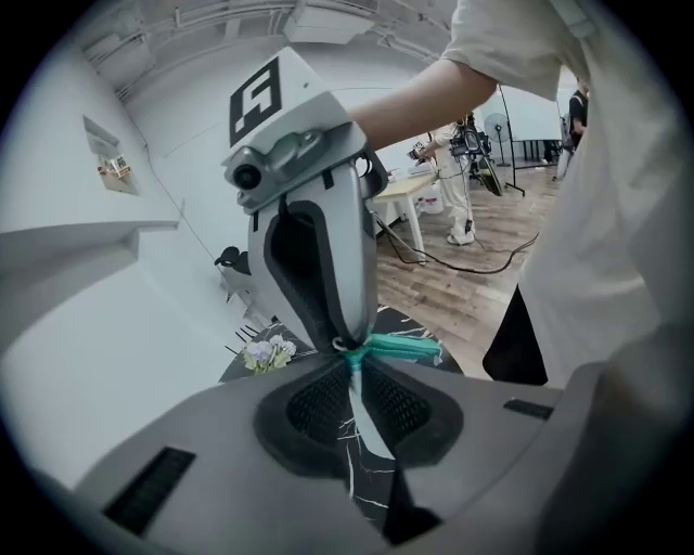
Need to know the nearer one: the surface at [201, 314] or the surface at [207, 267]. Answer: the surface at [201, 314]
Need to know the nearer one: the surface at [305, 368] or the surface at [472, 194]. Answer: the surface at [305, 368]
Need to know the nearer one: the surface at [256, 141] or the surface at [236, 285]. Answer: the surface at [256, 141]
Range to the surface at [396, 205] in cm? Answer: about 245.1 centimetres
How far apart are the surface at [236, 285] and the surface at [472, 194] in real space, point to point in cm? Answer: about 383.0 centimetres
